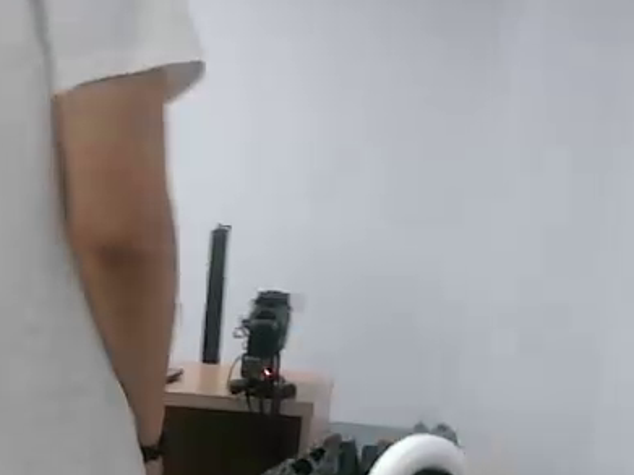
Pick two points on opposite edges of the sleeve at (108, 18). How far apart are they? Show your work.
Real size ≈ 10.8 cm
Edges: (44, 18), (190, 18)
Size in the image = 190 - 44 = 146 px
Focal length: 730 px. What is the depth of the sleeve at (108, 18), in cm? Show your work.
Distance = focal length × real size / size in the image = 730 × 10.8 / 146 = 54.0 cm
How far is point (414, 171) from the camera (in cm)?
180.2
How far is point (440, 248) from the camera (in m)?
1.806
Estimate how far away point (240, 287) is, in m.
1.765
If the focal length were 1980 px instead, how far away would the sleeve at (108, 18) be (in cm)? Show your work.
Distance = focal length × real size / size in the image = 1980 × 10.8 / 146 = 146.5 cm
